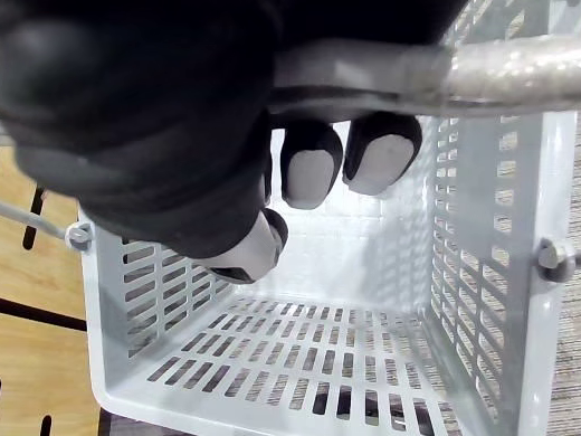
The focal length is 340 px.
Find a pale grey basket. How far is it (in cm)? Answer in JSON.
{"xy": [398, 337], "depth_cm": 32.1}
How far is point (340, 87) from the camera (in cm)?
7.0
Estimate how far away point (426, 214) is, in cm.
35.9
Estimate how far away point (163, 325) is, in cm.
32.7
